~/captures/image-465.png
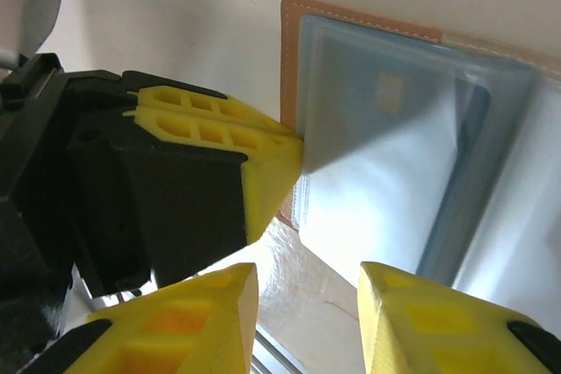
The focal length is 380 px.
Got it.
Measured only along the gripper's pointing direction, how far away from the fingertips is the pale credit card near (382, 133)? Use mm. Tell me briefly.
37 millimeters ahead.
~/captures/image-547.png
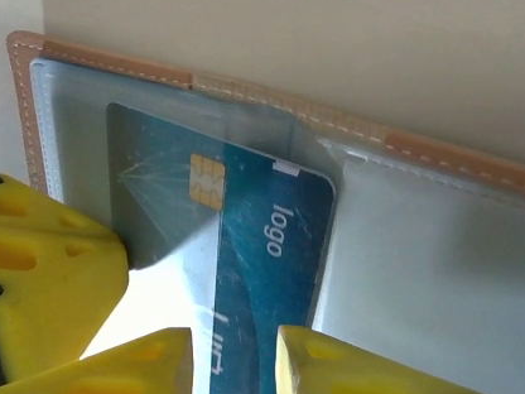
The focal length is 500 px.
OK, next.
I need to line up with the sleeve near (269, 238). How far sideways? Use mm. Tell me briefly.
About 7 millimeters to the right, I think.
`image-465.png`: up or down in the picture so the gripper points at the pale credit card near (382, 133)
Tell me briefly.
Go up.
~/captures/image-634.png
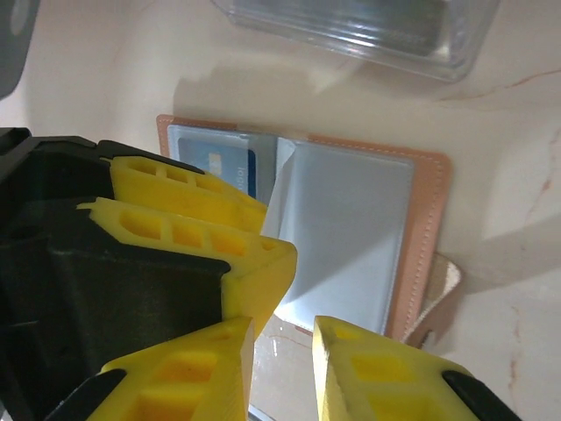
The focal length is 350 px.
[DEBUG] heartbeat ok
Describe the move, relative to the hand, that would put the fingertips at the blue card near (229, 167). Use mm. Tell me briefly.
27 millimeters to the left, 14 millimeters up and 94 millimeters forward, gripper frame.
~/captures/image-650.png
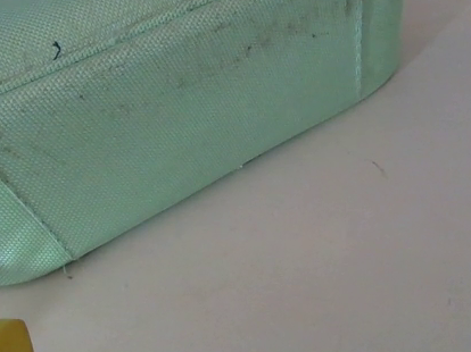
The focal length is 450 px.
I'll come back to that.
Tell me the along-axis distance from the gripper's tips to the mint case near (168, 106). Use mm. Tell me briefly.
Roughly 104 millimeters ahead of the tips.
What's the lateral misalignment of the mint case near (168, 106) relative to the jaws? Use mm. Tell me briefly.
Roughly 33 millimeters to the left for the mint case near (168, 106).
